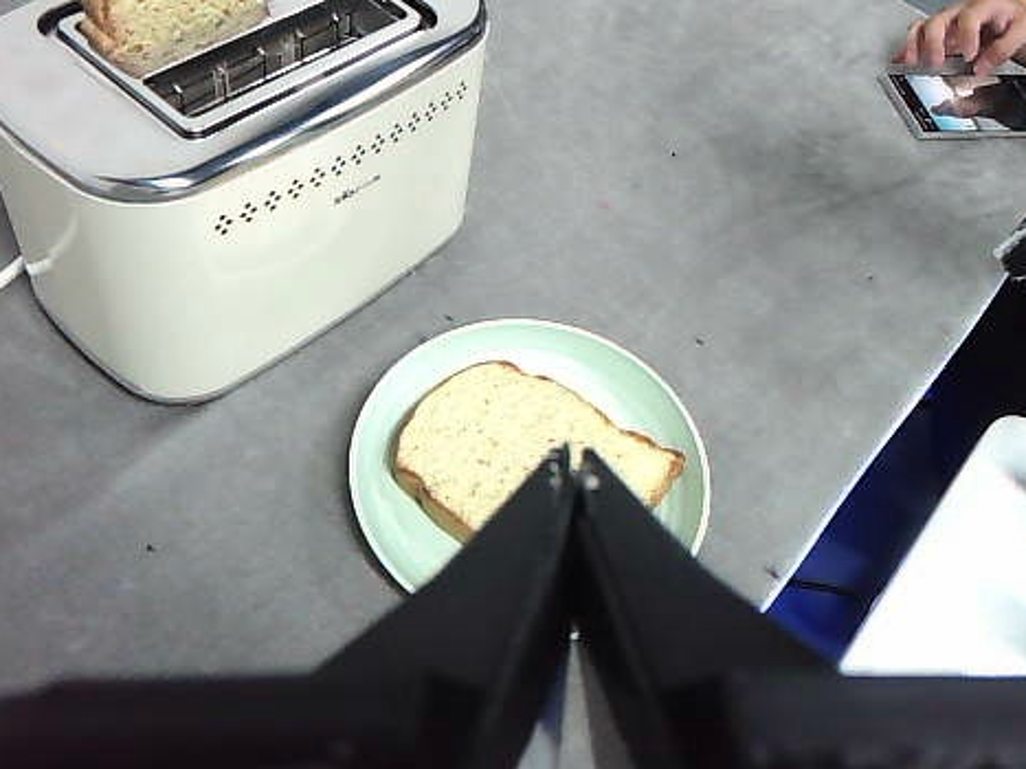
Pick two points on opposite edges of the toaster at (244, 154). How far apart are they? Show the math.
Real span ≈ 25.5 cm
Edge pixels: (16, 236), (480, 71)
Span in the image = √((480 − 16)² + (236 − 71)²) = 492 px
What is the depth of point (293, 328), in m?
0.561
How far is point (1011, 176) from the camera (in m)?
0.832
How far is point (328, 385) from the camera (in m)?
0.583
